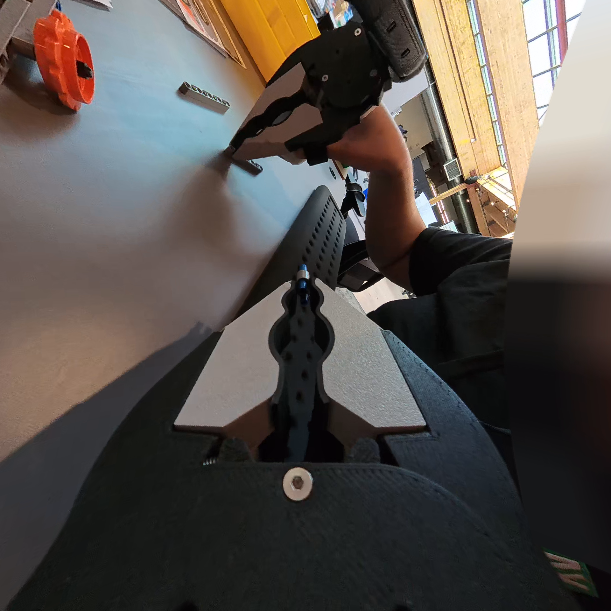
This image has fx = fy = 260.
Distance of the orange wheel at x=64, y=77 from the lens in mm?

About 131 mm.

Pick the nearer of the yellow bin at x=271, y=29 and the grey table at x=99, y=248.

The grey table.

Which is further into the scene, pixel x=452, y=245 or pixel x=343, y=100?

Pixel x=452, y=245.

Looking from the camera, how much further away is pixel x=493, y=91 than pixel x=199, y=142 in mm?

About 4302 mm.

